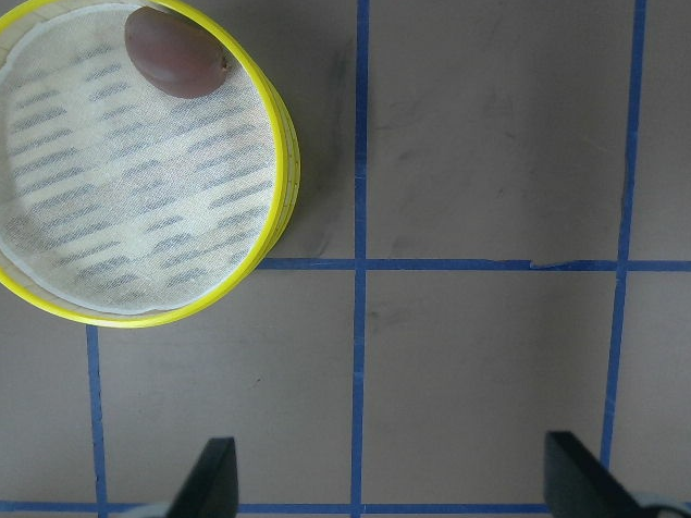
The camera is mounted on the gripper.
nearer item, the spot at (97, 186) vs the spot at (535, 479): the spot at (97, 186)
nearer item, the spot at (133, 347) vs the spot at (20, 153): the spot at (20, 153)
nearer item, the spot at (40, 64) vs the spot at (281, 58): the spot at (40, 64)
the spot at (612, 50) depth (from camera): 424 mm
